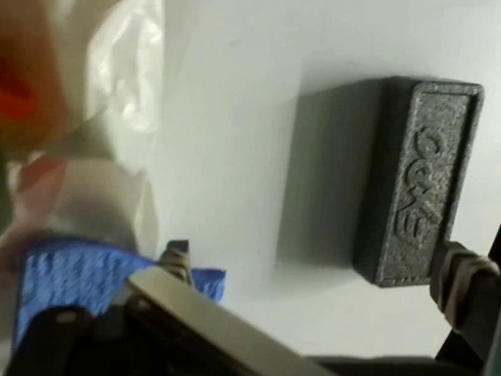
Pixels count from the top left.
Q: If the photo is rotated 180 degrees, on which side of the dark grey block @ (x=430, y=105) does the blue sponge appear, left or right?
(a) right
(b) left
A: a
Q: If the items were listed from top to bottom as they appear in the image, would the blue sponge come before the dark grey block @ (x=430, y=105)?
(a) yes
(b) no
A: b
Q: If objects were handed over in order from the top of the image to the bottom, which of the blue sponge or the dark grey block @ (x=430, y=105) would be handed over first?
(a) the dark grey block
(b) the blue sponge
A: a
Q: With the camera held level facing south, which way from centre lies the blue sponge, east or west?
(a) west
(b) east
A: b
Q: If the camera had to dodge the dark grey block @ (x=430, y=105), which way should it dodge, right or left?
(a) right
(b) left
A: b
